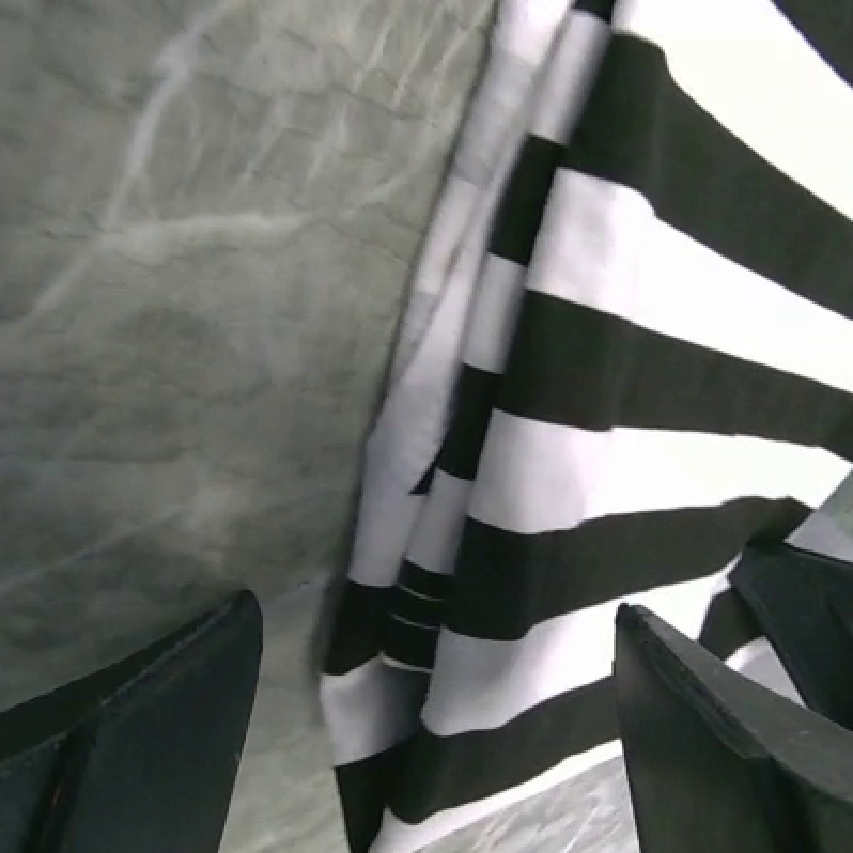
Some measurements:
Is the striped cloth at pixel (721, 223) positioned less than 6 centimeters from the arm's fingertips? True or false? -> False
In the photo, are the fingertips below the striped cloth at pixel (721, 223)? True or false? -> True
